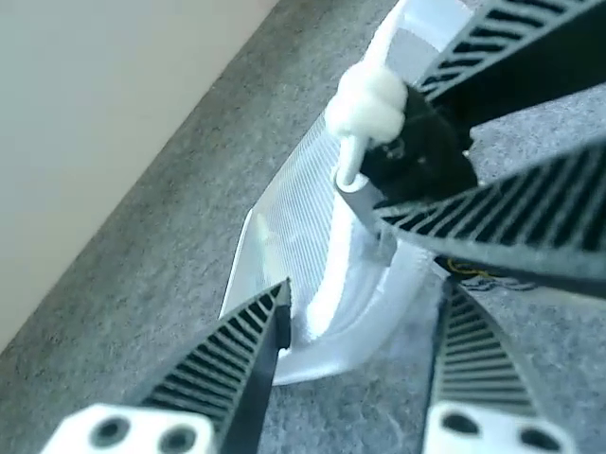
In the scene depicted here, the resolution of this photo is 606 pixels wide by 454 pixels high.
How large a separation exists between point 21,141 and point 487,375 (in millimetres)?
437

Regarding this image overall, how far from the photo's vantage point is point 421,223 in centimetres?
10.7

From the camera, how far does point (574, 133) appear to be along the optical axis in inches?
9.99

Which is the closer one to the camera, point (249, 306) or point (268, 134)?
point (249, 306)

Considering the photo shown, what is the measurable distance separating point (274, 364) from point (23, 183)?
38.9 centimetres

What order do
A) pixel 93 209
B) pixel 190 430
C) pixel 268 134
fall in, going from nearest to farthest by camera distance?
pixel 190 430 < pixel 268 134 < pixel 93 209

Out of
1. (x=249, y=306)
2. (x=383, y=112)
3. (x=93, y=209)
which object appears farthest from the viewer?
(x=93, y=209)

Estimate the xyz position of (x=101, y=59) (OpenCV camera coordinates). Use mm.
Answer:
(-198, -165, 422)

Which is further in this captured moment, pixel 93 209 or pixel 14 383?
pixel 93 209

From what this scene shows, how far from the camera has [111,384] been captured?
321 millimetres

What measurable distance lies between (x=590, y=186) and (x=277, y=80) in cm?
41.1

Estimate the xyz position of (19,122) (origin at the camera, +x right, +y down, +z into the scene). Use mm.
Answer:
(-256, -94, 387)

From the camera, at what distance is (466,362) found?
0.305ft

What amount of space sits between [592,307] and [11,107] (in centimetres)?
45.6

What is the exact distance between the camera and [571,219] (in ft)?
0.25

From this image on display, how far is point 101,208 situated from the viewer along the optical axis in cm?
46.2

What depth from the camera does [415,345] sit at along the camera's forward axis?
0.760 ft

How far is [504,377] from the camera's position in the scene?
0.289ft

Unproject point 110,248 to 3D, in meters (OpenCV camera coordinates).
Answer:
(-0.191, 0.021, 0.427)

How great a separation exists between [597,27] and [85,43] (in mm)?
439

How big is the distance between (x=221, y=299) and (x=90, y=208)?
22.7 cm

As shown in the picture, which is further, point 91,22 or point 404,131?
point 91,22

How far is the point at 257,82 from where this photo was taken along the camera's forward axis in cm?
47.0
